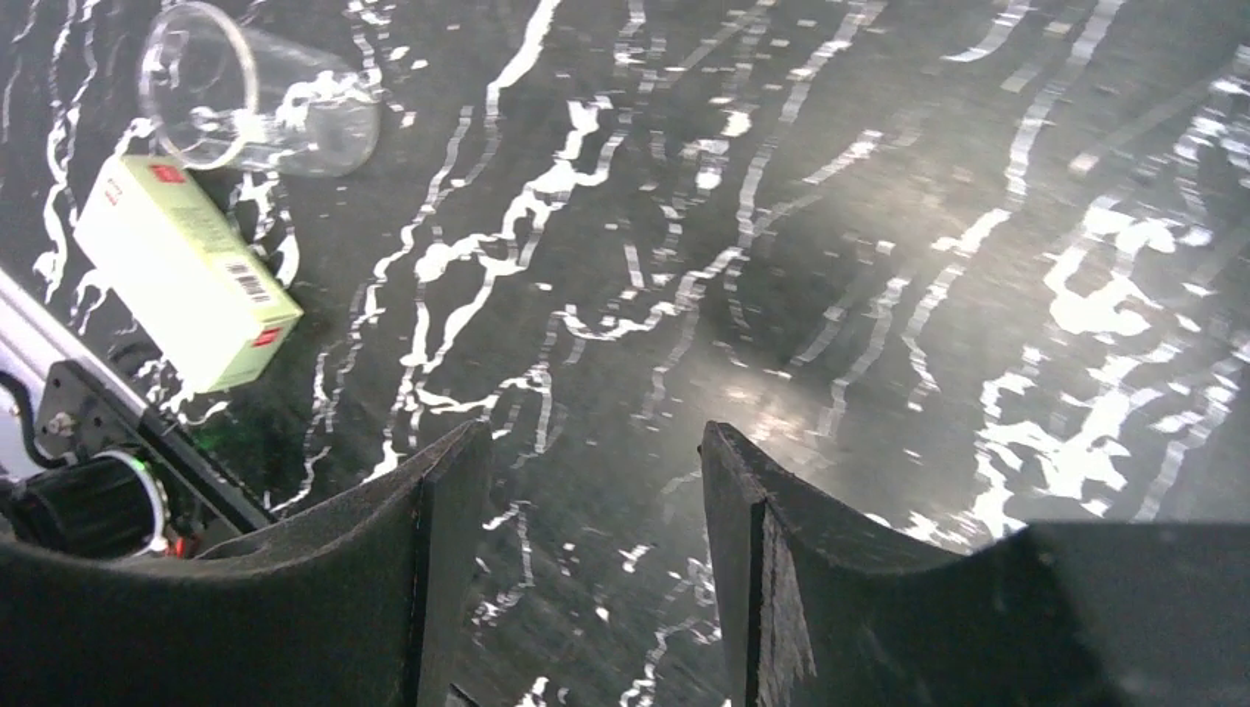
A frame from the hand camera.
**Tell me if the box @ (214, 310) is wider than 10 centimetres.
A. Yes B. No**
B

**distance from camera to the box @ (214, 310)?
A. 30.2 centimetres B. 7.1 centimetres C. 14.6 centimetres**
A

